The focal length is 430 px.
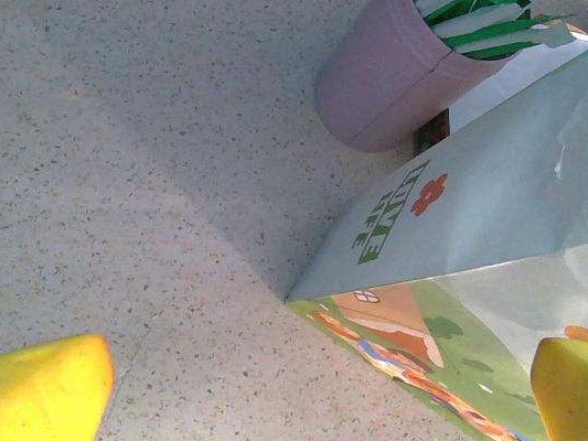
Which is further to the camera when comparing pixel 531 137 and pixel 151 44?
pixel 151 44

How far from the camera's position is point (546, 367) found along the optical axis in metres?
0.086

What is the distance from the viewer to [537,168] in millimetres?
142

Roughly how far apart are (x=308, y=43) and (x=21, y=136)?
0.254m

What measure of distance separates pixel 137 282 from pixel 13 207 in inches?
3.84

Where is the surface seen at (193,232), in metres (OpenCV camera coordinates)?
(-0.077, 0.009, 0.335)

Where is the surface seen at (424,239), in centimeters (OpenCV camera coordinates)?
(5.7, 0.8, 18.6)

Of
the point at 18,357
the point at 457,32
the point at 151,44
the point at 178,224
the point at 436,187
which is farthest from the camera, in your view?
the point at 151,44

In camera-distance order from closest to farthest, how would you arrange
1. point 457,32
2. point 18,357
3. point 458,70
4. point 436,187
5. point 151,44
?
point 18,357, point 436,187, point 457,32, point 458,70, point 151,44

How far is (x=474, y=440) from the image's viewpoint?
1.204ft

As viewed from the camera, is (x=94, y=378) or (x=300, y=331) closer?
(x=94, y=378)

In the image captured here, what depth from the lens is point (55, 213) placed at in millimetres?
310

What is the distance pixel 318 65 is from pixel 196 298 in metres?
0.240

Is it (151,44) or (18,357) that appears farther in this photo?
(151,44)

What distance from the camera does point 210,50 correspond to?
1.223 ft

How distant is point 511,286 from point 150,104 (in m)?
0.303

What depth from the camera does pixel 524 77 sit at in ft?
1.437

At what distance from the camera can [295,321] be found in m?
0.344

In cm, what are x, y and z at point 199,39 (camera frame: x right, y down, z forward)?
(-8.3, -15.9, 37.2)

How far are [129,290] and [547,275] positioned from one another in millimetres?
272

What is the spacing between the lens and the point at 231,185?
0.352 m

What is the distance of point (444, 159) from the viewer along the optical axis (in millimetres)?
222

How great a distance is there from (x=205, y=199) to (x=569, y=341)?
0.957ft
